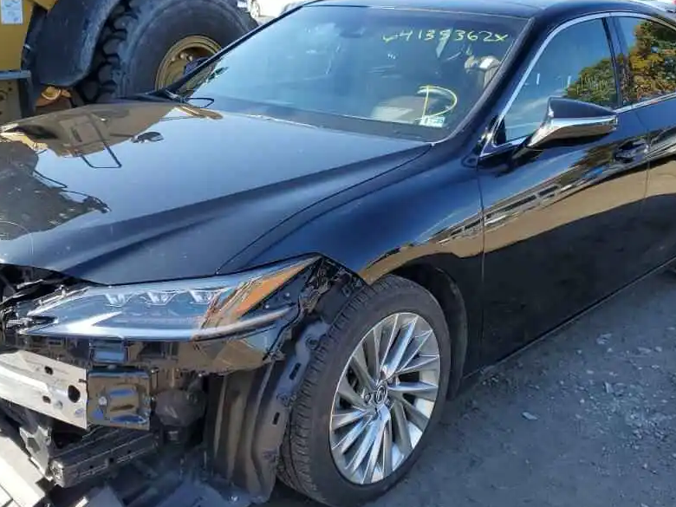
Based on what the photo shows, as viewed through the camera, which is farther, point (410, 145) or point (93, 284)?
point (410, 145)

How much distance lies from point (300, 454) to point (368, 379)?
342 mm

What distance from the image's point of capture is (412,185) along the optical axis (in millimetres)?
3012

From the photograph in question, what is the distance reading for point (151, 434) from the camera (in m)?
2.58

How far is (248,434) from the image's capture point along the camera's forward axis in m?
2.59

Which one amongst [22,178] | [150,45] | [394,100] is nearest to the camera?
[22,178]

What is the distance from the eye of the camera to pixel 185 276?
7.95 ft

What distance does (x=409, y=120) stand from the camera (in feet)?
11.4

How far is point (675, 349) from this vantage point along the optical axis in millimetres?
4564

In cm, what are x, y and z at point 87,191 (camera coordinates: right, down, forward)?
(-82, -20, 281)

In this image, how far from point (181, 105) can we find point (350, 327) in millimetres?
1672

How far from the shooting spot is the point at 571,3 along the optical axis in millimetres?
4012

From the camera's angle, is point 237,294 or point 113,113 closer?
point 237,294

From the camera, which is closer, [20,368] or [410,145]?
[20,368]

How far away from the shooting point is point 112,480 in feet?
8.71

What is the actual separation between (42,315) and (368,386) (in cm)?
110

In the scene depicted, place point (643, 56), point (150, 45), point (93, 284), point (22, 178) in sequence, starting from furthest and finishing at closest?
point (150, 45), point (643, 56), point (22, 178), point (93, 284)

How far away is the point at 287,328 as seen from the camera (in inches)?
99.6

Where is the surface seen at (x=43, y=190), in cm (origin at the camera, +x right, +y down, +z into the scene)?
(-97, -21, 284)

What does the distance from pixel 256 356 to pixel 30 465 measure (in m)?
0.84

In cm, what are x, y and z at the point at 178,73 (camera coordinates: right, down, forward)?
(-121, -137, 650)

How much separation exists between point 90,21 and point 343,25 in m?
2.60

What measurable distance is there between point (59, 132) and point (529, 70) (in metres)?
1.94
